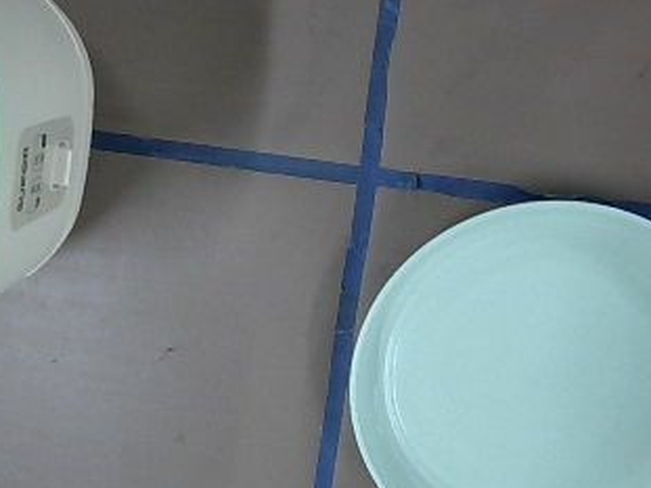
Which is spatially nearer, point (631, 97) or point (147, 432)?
point (631, 97)

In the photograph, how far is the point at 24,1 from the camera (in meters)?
0.413

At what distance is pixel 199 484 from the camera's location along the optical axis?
537 mm

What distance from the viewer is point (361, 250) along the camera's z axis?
1.634 ft

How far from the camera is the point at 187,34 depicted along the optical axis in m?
0.484

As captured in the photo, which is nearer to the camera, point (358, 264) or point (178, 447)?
point (358, 264)

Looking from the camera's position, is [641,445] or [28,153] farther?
[641,445]

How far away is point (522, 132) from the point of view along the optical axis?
0.477m

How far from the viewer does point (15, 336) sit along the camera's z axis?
529 mm

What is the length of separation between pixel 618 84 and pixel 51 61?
0.263 metres

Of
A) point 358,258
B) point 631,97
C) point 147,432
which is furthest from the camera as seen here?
point 147,432

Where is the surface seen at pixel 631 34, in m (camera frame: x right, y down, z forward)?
(0.144, -0.099, 0.461)

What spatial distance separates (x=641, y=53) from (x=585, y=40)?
0.027 m

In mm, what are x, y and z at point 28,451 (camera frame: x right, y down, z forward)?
(-169, 118, 545)

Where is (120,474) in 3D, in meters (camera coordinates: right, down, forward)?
(-0.116, 0.130, 0.541)

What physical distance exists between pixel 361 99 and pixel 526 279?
12.1 centimetres

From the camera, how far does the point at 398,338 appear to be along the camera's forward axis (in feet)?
1.605

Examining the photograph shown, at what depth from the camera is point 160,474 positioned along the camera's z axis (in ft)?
1.765

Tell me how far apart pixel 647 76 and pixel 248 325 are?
0.235 m

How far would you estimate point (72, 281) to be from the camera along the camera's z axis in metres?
0.519

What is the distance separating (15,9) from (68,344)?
0.661ft

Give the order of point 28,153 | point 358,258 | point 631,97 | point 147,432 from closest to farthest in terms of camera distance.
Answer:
point 28,153 < point 631,97 < point 358,258 < point 147,432

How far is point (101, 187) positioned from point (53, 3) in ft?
0.315
